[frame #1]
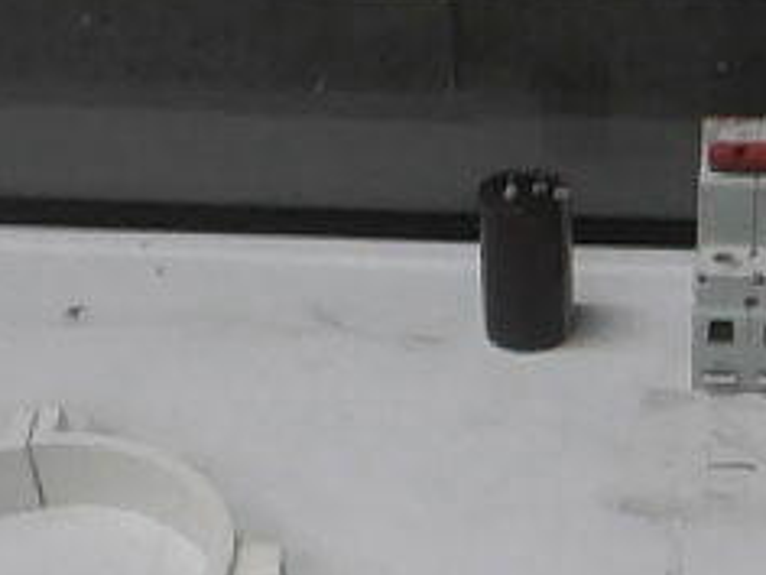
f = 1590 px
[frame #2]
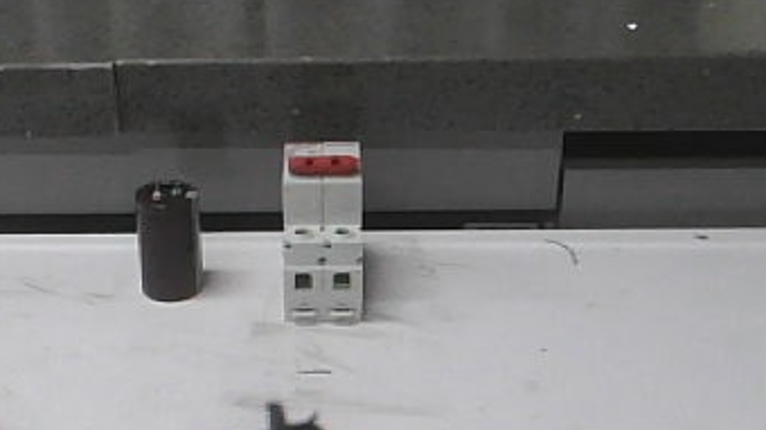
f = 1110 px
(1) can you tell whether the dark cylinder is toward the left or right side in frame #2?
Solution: Left
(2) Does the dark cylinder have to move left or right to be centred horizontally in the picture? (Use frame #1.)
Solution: Left
